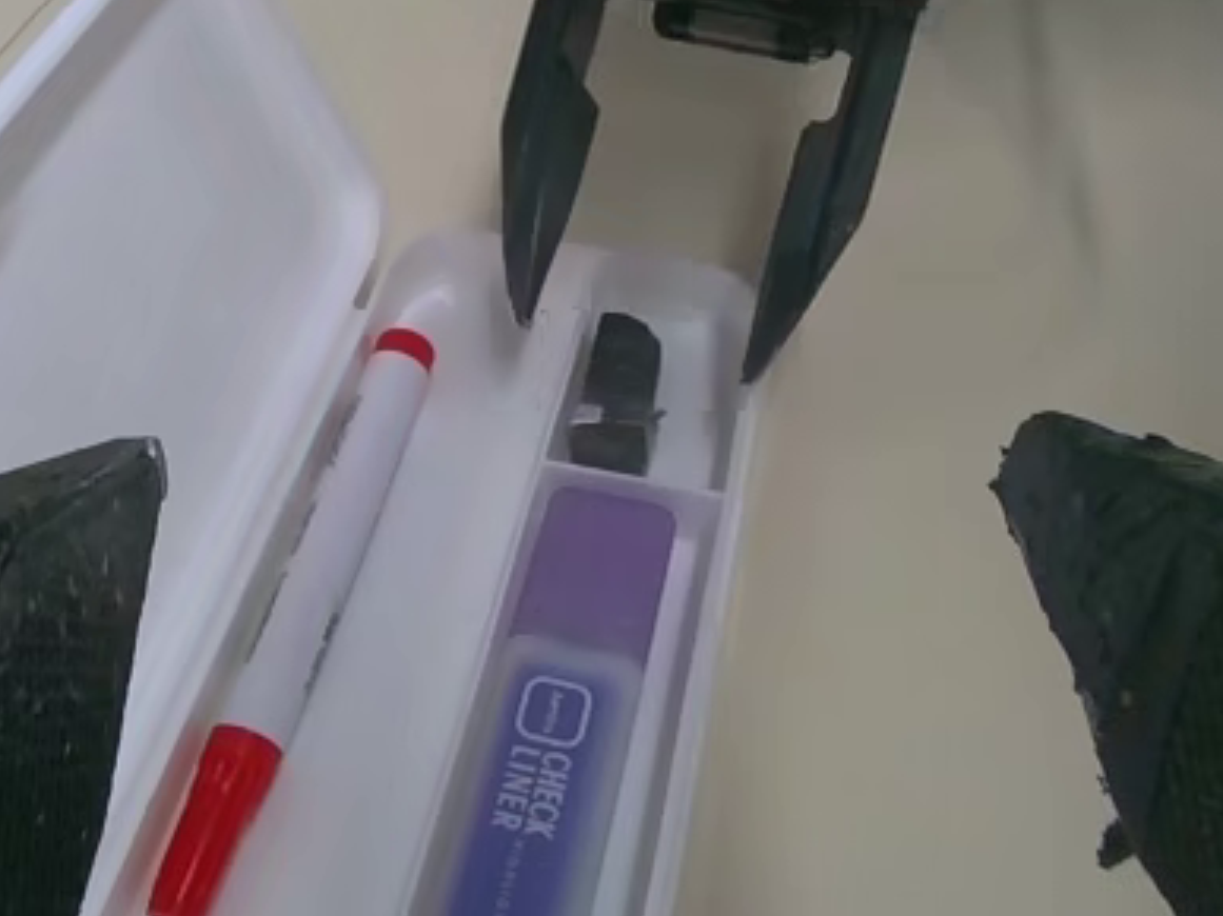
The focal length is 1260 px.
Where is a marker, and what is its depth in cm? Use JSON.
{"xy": [270, 699], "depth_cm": 22.8}
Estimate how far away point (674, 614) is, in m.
0.24
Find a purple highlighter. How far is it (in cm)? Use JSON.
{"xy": [541, 769], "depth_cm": 22.0}
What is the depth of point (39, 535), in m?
0.08
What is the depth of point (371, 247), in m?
0.29
